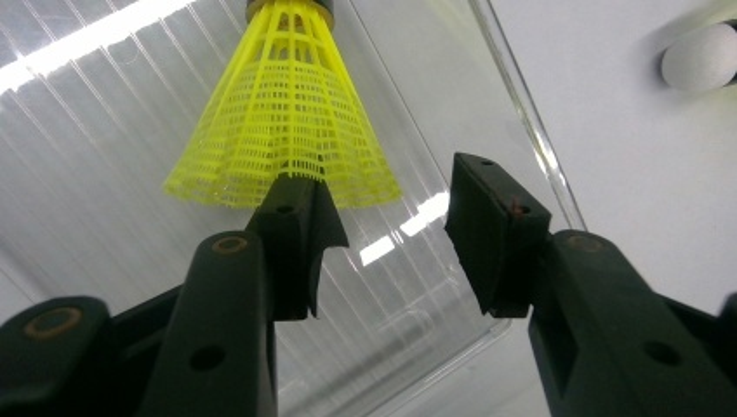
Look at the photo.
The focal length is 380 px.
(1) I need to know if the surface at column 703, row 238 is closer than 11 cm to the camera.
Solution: no
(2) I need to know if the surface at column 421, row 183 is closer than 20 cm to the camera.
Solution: yes
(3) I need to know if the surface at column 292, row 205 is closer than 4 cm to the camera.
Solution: no
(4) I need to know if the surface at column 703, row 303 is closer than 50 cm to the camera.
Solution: yes
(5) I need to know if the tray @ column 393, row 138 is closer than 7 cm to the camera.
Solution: no
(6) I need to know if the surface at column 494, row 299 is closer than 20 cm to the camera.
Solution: yes
